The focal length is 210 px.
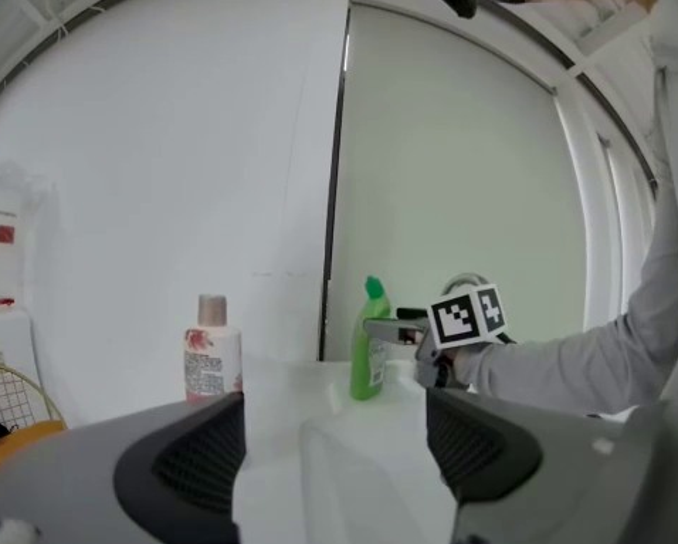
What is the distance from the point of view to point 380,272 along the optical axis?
63.5 cm

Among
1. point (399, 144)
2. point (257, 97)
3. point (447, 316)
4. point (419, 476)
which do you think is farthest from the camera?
point (399, 144)

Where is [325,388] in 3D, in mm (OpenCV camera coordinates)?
(-28, 243, 407)

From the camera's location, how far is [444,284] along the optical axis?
668mm

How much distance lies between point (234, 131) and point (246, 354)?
1.737ft

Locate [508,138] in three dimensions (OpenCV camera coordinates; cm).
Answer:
(79.2, -64.5, 77.5)

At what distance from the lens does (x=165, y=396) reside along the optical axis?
0.38 metres

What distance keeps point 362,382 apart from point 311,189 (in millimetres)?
416

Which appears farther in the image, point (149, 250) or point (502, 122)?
point (502, 122)

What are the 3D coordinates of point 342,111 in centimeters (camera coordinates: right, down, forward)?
(1.3, -55.5, 65.3)

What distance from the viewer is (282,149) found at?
1.513ft

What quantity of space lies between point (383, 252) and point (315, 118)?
0.41 meters

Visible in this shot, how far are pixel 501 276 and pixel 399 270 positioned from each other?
1.452 feet

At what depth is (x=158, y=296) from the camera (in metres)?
0.40

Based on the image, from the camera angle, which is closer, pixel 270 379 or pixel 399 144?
pixel 270 379

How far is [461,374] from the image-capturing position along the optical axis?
0.24 metres

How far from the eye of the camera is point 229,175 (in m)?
0.44

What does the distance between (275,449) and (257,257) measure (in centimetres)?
35.6

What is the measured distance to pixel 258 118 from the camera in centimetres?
45.8

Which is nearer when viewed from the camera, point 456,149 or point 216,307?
point 216,307

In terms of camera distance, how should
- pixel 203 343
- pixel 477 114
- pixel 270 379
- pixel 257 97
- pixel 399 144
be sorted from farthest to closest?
1. pixel 477 114
2. pixel 399 144
3. pixel 257 97
4. pixel 270 379
5. pixel 203 343

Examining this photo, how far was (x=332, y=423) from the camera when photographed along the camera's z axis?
32.0 centimetres

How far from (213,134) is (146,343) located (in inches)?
21.02
